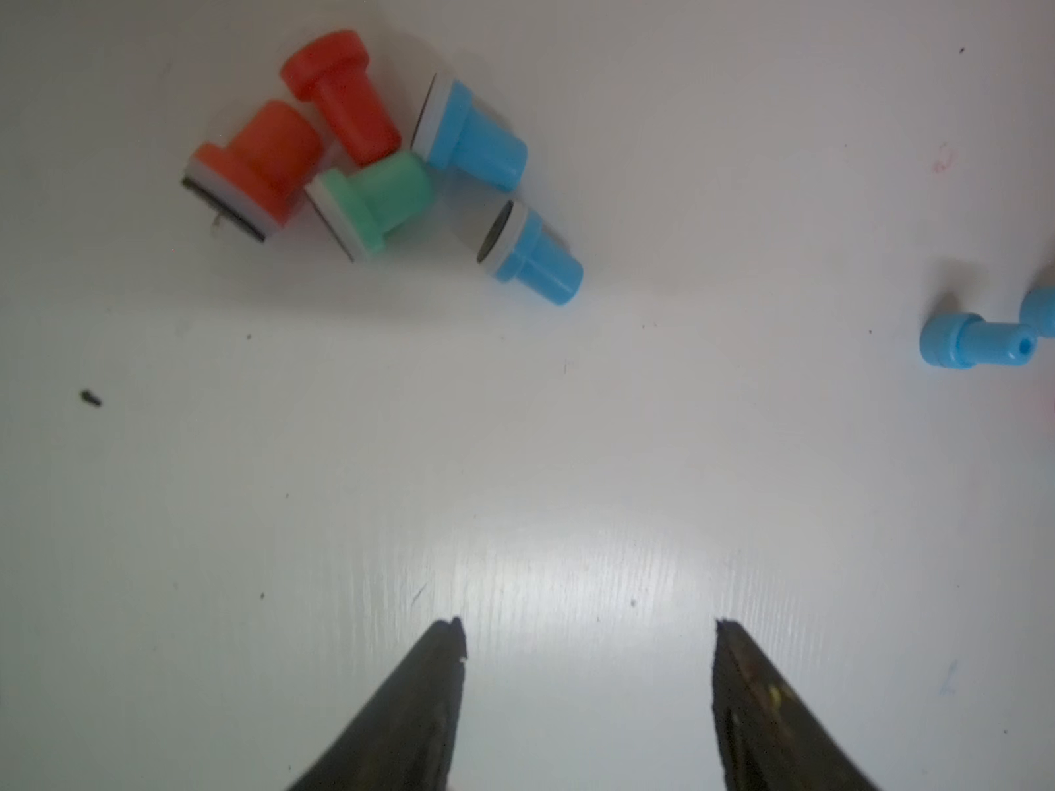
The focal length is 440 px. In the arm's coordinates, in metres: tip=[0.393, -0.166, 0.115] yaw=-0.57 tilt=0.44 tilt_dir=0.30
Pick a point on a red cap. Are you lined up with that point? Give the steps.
Red cap: at (323, 72)
Spot straight below the gripper: (520, 490)
Gap right in the image ≈ -0.059 m
Gap up in the image ≈ 0.134 m
Image right, in the arm's axes = (cos(yaw), sin(yaw)) = (cos(-0.57), sin(-0.57)) = (0.842, -0.540)
Image up, in the arm's axes = (-sin(yaw), cos(yaw)) = (0.540, 0.842)
Move = gap right * image right + gap up * image up = -0.059 * (0.842, -0.540) + 0.134 * (0.540, 0.842) = (0.023, 0.145) m
Goal = tip + move = (0.393, -0.166) + (0.023, 0.145) = (0.416, -0.021) m
Distance to move = sqrt(0.023^2 + 0.145^2) = 0.147 m
Lined up (within 0.02 m)? 0.147 >= 0.02, so no
